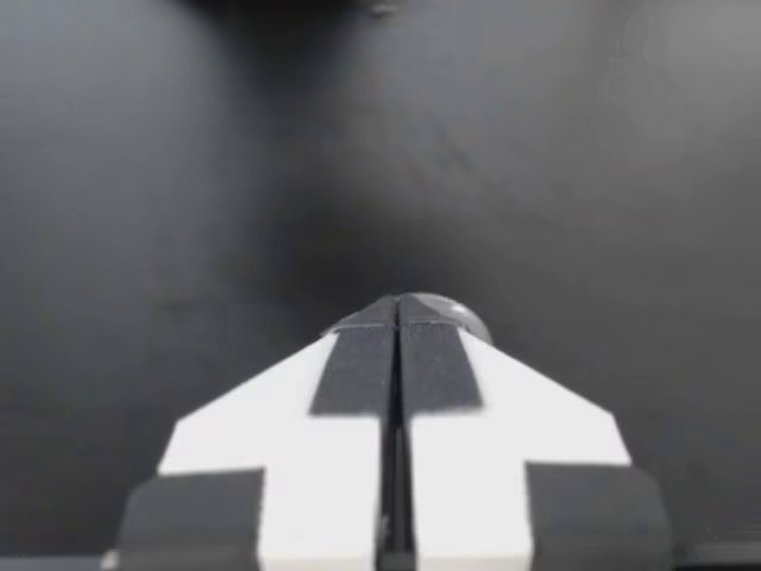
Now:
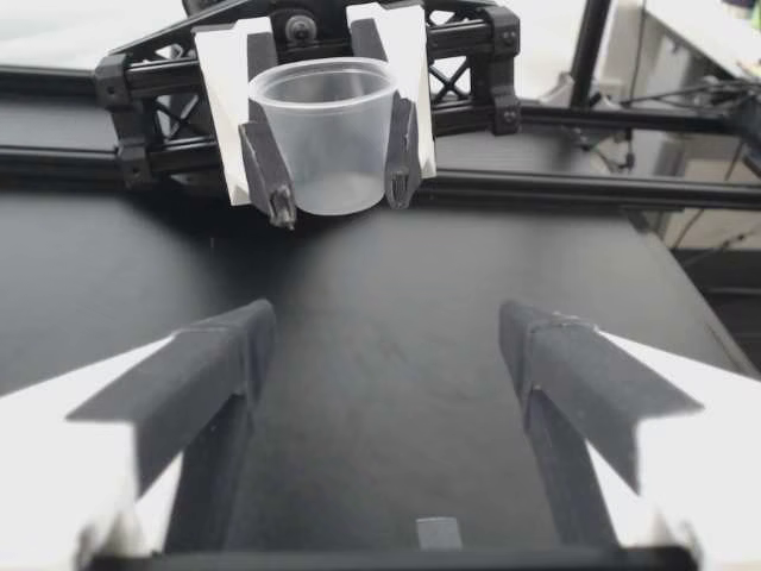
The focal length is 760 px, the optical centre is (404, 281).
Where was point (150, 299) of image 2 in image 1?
[155, 90]
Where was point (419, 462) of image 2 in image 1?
[486, 305]
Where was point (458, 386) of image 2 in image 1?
[532, 205]
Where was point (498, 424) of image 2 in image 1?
[581, 255]
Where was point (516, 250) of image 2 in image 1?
[605, 18]
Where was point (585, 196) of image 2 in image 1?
out of view
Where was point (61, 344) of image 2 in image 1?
[52, 152]
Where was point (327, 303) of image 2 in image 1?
[371, 94]
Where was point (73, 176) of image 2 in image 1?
out of view
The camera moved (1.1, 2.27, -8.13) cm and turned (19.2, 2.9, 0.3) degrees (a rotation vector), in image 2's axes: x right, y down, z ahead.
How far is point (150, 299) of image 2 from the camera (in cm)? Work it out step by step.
In image 1: (155, 90)
Lens distortion: small
With the camera's turn undone = (155, 90) rotated by (-19.2, -2.9, -0.3) degrees = (118, 349)
Shift in y = 349 − 299 = 50 px
Pixels from centre = 349 − 281 = 68 px
Depth = (focal length × move down − pixels from centre × move ahead) ÷ shift = (760 × 2.27 − 68 × (-8.13)) ÷ 50 = (1725.2 − (-552.84)) ÷ 50 = 2278.04 ÷ 50 = 45.6 cm
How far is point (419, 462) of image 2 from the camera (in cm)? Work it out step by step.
In image 1: (486, 305)
Lens distortion: small
With the camera's turn undone = (486, 305) rotated by (-19.2, -2.9, -0.3) degrees = (452, 572)
Shift in y = 572 − 462 = 110 px
Pixels from centre = 572 − 281 = 291 px
Depth = (focal length × move down − pixels from centre × move ahead) ÷ shift = (760 × 2.27 − 291 × (-8.13)) ÷ 110 = (1725.2 − (-2365.83)) ÷ 110 = 4091.03 ÷ 110 = 37.2 cm
